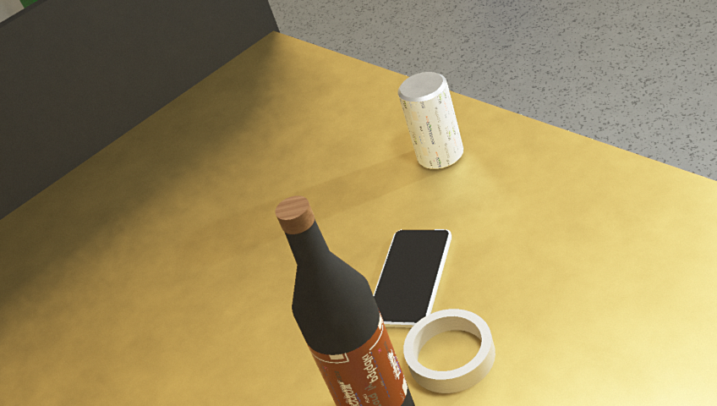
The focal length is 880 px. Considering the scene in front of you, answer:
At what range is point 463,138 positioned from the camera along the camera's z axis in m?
1.258

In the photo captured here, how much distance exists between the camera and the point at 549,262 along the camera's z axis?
40.78 inches

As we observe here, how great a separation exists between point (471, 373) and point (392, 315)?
14.0 centimetres

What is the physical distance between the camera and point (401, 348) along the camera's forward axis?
3.276ft

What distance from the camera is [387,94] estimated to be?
1.396 metres

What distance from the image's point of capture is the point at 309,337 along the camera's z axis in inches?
31.98

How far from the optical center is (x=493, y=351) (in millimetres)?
948

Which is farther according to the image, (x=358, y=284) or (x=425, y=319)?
(x=425, y=319)

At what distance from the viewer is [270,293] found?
1.126 meters

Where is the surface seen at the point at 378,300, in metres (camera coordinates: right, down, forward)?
(0.024, 0.116, 1.053)

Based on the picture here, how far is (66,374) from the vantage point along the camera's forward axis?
3.661ft

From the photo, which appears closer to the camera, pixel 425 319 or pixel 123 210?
pixel 425 319

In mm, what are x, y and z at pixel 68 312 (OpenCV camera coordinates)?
(-395, 149, 1206)

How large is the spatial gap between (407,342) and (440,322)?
0.149 feet

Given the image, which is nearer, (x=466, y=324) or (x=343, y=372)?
(x=343, y=372)

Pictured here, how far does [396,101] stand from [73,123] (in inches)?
21.03

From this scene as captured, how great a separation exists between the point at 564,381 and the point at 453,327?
143 mm
